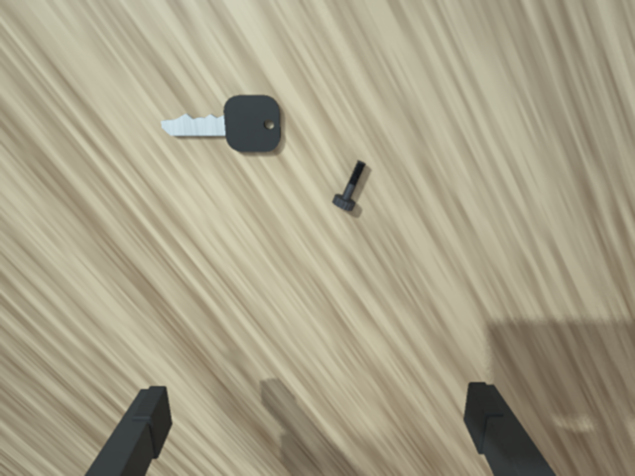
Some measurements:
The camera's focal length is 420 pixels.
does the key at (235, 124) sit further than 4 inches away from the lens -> yes
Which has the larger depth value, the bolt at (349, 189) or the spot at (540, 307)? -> the spot at (540, 307)
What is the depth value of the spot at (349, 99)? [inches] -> 6.5 inches
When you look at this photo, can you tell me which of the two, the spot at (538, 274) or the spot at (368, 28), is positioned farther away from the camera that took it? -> the spot at (538, 274)
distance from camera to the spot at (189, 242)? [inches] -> 7.5 inches
